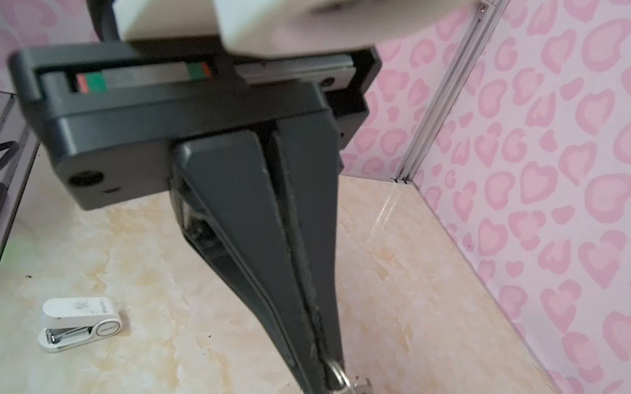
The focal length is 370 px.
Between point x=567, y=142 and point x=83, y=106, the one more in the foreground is point x=83, y=106.
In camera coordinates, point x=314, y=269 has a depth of 108 mm.
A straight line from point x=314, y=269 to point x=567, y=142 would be 650 mm long.
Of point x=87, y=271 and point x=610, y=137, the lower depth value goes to point x=87, y=271.
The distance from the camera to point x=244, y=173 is 101 mm.
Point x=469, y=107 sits 796 mm from the camera.
